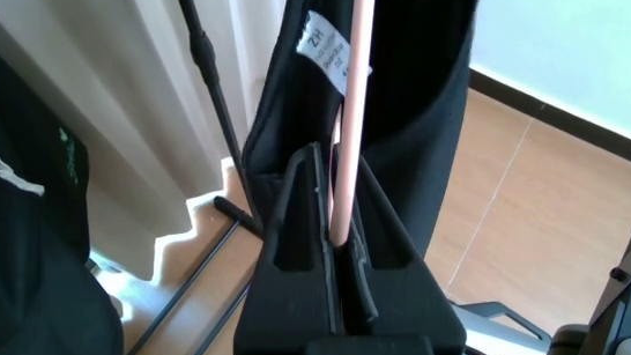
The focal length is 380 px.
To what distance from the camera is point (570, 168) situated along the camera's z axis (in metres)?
1.36

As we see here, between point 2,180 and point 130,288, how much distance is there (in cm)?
85.6

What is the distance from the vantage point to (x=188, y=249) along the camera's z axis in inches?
47.67

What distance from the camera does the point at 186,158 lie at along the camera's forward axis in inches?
41.01

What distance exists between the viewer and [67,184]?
565 millimetres

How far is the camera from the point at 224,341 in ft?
3.51

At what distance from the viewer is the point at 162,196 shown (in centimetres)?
100.1

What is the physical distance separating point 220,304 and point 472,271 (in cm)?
78.2

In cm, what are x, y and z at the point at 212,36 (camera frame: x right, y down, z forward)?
(-24.0, -32.7, 85.6)

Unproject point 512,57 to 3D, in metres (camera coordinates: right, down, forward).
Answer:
(0.695, -0.426, 1.351)

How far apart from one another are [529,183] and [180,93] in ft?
3.87

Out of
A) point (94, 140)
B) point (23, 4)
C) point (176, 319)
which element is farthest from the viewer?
point (176, 319)

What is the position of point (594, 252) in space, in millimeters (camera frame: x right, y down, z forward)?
(875, 236, 1214)

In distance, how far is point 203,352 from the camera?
105.8 centimetres

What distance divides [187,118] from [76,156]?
12.45 inches

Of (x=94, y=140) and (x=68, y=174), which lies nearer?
(x=68, y=174)

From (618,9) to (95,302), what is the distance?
143.0 cm

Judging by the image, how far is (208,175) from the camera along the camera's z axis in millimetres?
1171

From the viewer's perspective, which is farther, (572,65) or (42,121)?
(572,65)

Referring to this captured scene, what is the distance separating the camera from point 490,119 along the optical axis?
1.47 meters

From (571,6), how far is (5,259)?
1443 mm

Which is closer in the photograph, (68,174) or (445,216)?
(68,174)

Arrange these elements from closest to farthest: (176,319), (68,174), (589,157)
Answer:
(68,174) < (176,319) < (589,157)
